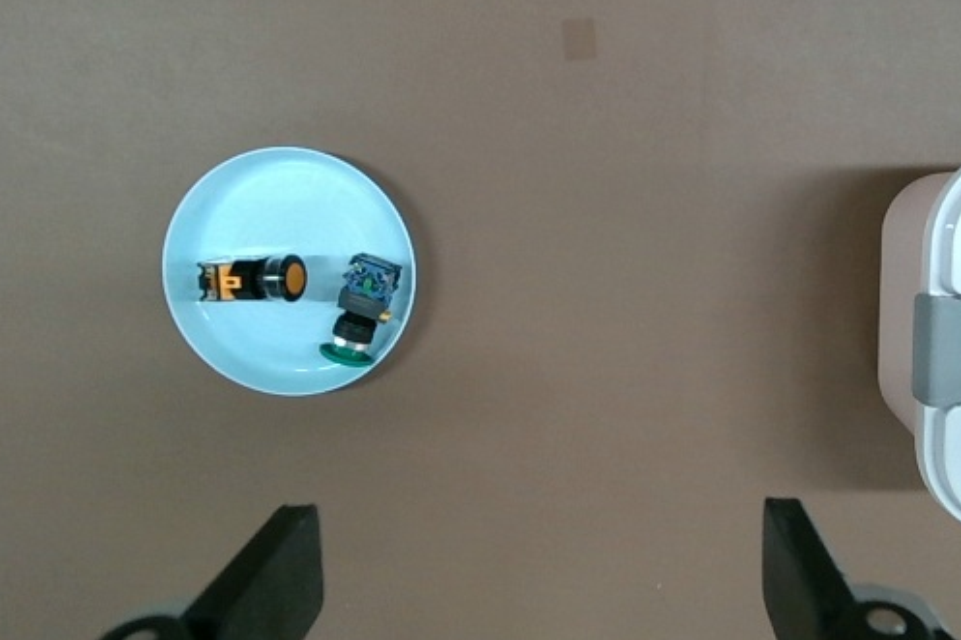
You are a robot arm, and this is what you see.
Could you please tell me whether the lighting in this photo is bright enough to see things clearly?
Yes, the lighting is even and bright enough to see things clearly, with some soft shadows.

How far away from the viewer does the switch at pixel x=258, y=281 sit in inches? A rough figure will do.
About 21 inches

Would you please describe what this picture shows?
A robot gripper's view of a brown surface with a light blue plate holding two push-button switch components, and part of a pale pink and white container at the right edge.

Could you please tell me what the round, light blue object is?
A plate or shallow dish

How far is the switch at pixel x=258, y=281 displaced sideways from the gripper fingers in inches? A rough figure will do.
9 inches to the left

